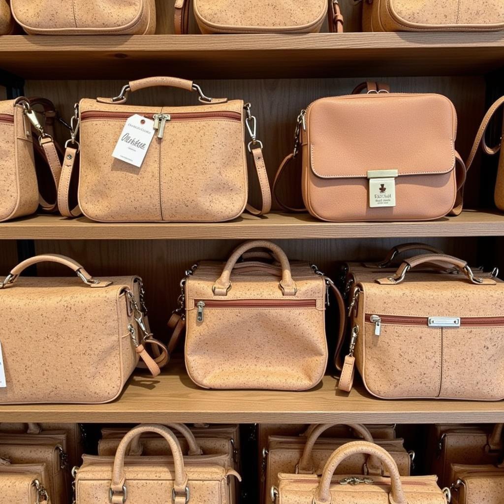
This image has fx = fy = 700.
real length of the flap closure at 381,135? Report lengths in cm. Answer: 21.1cm, roughly.
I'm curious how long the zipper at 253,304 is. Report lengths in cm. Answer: About 17.8cm.
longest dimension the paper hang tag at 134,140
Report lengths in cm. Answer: Around 7.0cm long.
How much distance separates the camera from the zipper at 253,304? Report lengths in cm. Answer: The zipper at 253,304 sits about 104.3cm away.
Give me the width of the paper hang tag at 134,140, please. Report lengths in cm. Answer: roughly 4.5cm
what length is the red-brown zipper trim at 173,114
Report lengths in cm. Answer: I'd put the red-brown zipper trim at 173,114 at 23.2cm.
